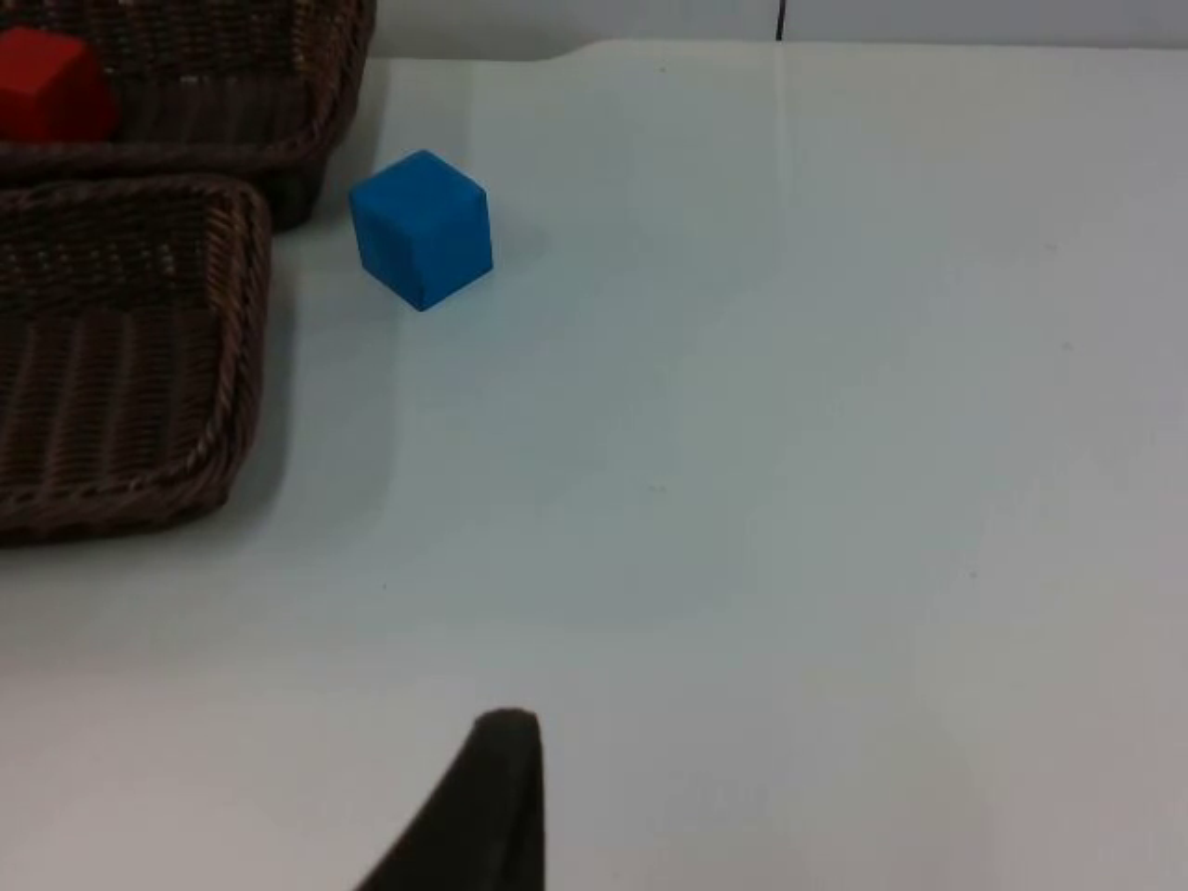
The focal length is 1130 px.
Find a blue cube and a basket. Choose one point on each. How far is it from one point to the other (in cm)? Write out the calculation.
Blue cube: at (422, 223), depth ≈ 53.5 cm
Basket: at (134, 279), depth ≈ 54.7 cm
Difference across the image ≈ 14.1 cm
Depth difference = 54.7 − 53.5 = 1.2 cm
Straight-line distance = √(difference across the image² + depth difference²) = √(14.1² + 1.2²) = 14.2 cm
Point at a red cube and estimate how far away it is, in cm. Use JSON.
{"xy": [56, 93], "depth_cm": 58.8}
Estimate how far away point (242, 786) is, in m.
0.409
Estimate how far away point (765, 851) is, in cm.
39.1
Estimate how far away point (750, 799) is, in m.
0.403
